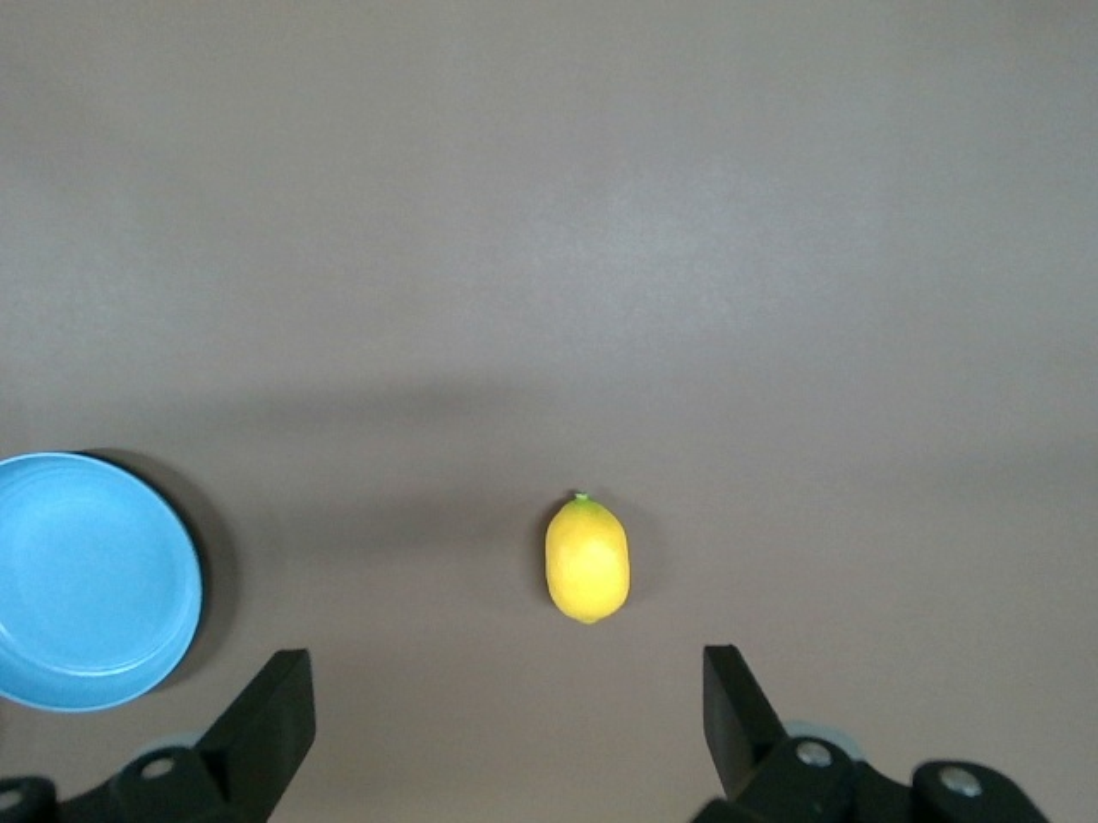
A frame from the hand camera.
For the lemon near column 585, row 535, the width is 6 centimeters.
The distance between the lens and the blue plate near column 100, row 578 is 50 centimeters.
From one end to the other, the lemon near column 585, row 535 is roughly 9 centimeters.
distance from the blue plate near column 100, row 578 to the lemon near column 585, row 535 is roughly 37 centimeters
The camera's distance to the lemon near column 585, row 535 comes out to 46 centimeters.
